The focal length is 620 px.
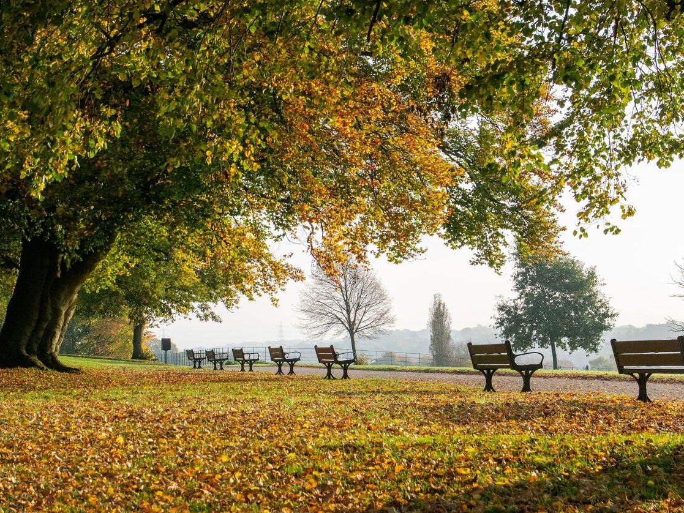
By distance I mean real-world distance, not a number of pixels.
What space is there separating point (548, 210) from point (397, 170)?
25.7 feet

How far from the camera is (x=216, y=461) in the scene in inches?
242

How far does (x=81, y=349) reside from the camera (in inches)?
2215

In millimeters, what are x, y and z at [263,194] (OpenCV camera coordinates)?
(-2030, -1622, 16164)

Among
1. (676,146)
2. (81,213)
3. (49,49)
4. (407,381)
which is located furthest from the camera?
(407,381)

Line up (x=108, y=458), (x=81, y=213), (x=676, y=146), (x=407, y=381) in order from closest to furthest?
(x=108, y=458) < (x=676, y=146) < (x=81, y=213) < (x=407, y=381)

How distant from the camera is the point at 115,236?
16790 millimetres

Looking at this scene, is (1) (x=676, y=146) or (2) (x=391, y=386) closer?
(1) (x=676, y=146)

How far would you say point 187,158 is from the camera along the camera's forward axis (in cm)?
1215

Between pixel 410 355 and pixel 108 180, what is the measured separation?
166 feet

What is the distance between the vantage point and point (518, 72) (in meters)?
7.69

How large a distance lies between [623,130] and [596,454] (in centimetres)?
698

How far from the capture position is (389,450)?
6.26 m

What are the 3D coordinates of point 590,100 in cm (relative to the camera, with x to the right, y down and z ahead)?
(395, -248, 959)

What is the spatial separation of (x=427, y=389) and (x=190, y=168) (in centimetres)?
744

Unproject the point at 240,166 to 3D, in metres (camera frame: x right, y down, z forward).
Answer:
(-2.35, -2.10, 14.44)

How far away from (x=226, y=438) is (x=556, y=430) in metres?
4.12

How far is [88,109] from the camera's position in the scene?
1210cm

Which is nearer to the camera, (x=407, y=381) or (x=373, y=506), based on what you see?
(x=373, y=506)

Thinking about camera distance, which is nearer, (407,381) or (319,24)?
(319,24)

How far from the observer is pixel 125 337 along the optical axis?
179 ft

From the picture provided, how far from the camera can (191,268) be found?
24510mm

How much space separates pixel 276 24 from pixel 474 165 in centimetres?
1306
